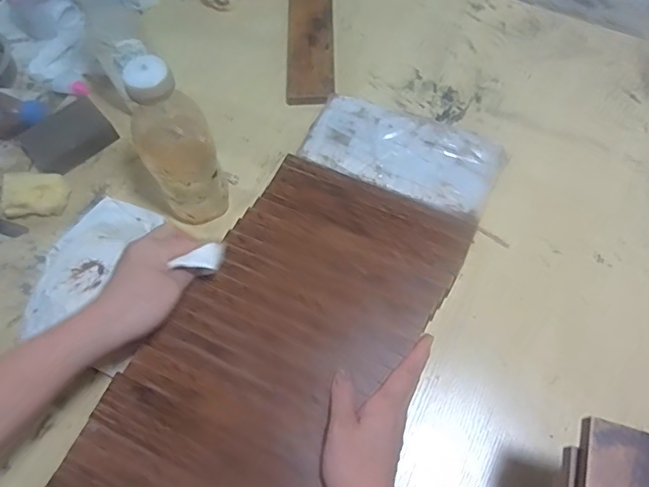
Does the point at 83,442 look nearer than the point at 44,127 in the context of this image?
Yes

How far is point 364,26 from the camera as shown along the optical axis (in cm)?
70.4

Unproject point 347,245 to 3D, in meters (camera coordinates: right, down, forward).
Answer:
(0.023, 0.002, 0.498)

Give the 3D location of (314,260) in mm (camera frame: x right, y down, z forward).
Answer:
(-10, 17, 494)

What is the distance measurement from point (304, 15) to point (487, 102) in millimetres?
282

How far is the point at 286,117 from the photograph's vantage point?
653 millimetres

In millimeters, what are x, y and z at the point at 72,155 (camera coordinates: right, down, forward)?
(-316, -111, 637)

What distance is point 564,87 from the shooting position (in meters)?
0.642

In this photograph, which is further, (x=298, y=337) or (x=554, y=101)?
(x=554, y=101)

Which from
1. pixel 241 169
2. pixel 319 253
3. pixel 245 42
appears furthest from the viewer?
pixel 245 42

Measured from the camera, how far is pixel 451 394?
49.5 cm

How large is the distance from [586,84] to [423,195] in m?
0.294

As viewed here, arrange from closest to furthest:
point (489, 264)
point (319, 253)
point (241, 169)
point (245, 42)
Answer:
1. point (319, 253)
2. point (489, 264)
3. point (241, 169)
4. point (245, 42)

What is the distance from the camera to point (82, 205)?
24.03 inches

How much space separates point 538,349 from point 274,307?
10.69 inches

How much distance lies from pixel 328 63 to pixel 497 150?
0.262 m

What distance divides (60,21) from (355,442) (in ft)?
2.327

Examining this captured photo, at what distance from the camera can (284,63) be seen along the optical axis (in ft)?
2.280

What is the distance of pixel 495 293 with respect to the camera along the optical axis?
539 millimetres

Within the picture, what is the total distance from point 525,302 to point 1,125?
67.7 centimetres

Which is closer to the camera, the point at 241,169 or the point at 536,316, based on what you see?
the point at 536,316

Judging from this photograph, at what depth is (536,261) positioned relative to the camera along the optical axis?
0.553 m

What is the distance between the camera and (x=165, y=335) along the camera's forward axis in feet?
1.552
